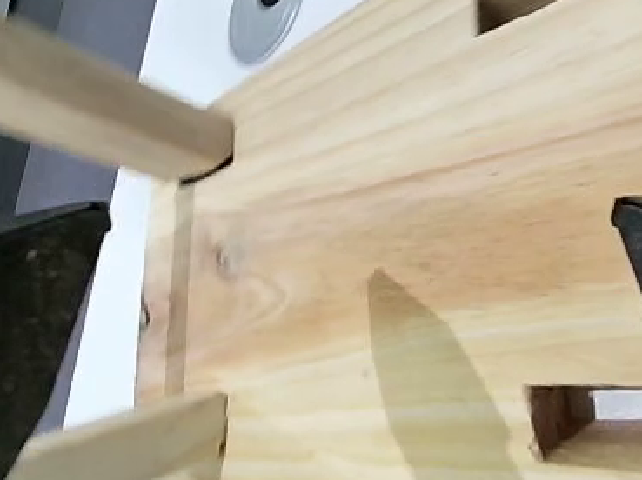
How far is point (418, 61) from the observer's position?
144 mm

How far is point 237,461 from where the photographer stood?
0.625 ft

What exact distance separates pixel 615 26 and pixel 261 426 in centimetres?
15.6

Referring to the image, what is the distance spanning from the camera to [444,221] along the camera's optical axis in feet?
0.427

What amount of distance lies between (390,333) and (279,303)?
52 millimetres

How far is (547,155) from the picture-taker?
110 millimetres

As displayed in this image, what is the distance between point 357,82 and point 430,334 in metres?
0.083

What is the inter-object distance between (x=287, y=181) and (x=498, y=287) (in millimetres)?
93

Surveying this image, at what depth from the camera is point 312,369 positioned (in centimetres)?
16.5

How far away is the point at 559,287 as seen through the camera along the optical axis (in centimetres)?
10.6

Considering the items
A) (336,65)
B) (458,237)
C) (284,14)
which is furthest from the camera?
(284,14)

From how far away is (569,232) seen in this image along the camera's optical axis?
0.105 m

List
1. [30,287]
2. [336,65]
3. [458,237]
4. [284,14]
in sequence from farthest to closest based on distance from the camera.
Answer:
1. [284,14]
2. [336,65]
3. [458,237]
4. [30,287]

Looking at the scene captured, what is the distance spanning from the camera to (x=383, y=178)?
149 millimetres

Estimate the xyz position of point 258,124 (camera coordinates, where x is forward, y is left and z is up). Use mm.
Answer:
(208, 24, 45)

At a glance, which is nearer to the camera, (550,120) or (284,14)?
(550,120)

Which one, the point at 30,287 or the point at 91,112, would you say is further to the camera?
the point at 91,112

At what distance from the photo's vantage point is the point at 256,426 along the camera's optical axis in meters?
0.185

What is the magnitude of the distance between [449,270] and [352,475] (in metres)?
0.064

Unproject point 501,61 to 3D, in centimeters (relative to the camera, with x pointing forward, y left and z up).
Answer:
(12.2, -4.4, 4.4)

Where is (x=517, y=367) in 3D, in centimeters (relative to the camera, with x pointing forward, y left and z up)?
(11.2, -4.3, -2.8)

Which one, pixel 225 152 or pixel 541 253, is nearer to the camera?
pixel 541 253
